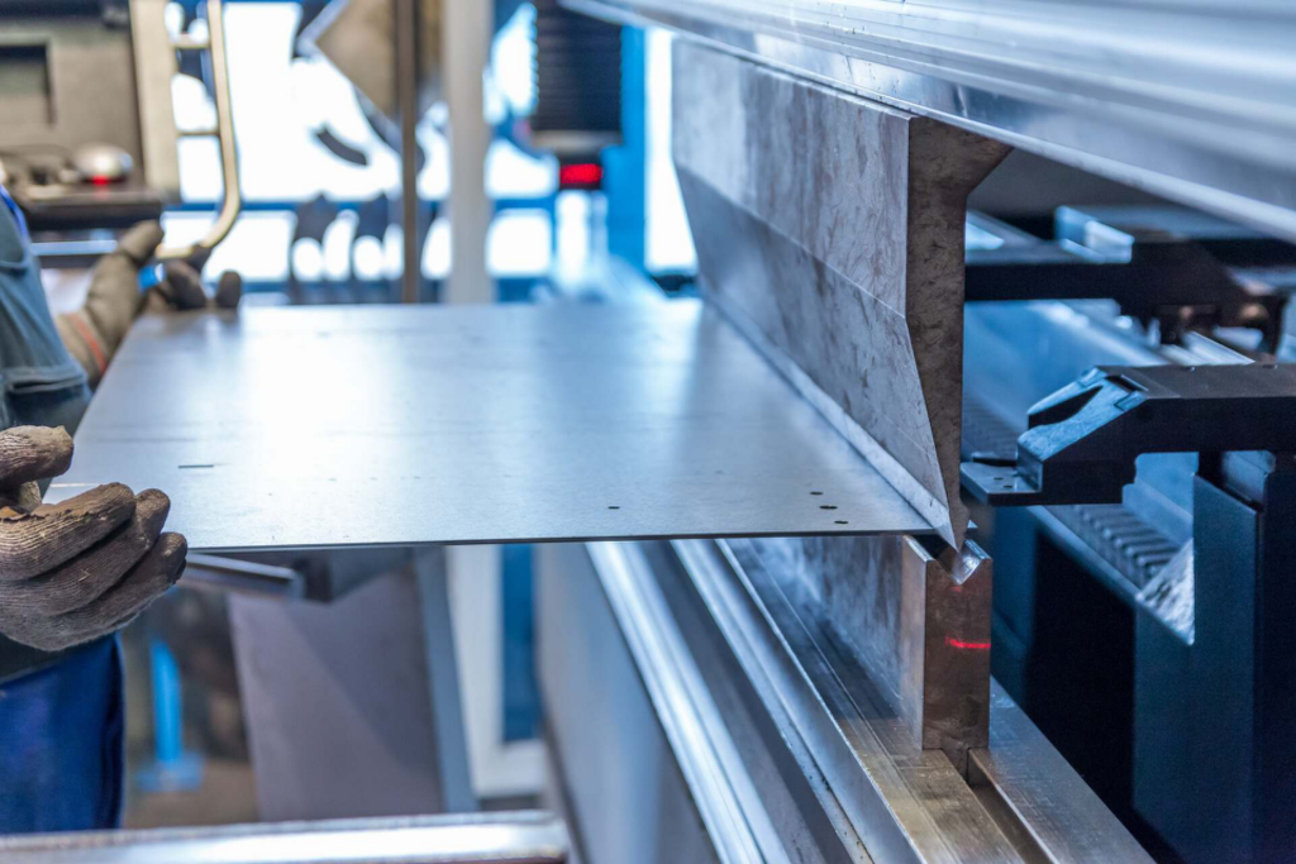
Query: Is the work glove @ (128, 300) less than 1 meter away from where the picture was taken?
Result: No.
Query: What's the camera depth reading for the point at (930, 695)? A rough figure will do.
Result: 1.5 meters.
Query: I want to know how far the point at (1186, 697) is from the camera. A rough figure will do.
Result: 1.6 meters.
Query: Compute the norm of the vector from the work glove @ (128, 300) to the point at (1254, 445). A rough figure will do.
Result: 1.2 meters.
